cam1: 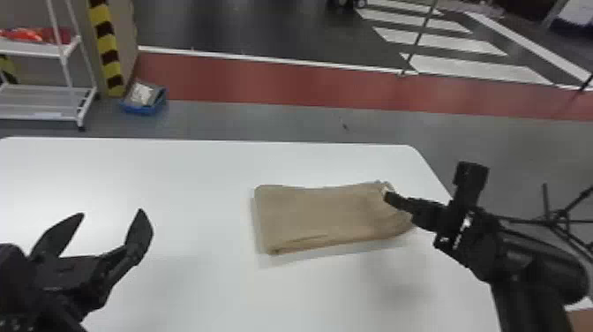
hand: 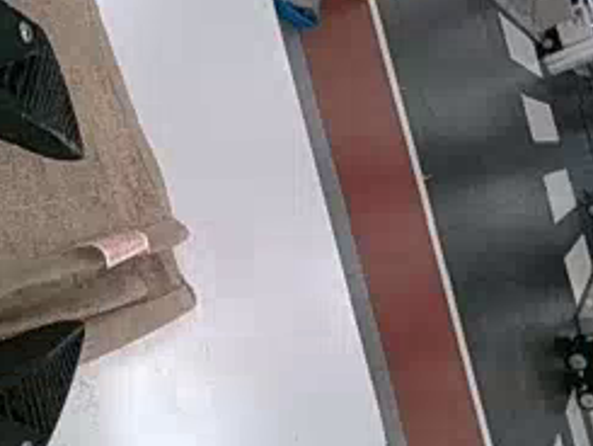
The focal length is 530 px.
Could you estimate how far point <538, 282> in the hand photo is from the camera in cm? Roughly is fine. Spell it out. four hundred seventy-five centimetres
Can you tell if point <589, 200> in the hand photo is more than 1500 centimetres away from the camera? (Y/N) N
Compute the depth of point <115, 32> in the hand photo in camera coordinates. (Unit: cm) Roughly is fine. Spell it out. thirty-one centimetres
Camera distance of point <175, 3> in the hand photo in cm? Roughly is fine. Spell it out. thirty-six centimetres
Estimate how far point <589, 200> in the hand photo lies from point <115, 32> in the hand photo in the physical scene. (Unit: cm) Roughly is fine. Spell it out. nine hundred forty-two centimetres
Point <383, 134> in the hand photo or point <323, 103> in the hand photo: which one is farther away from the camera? point <383, 134> in the hand photo
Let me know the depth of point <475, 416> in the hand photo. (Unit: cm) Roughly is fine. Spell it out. two hundred ninety-five centimetres
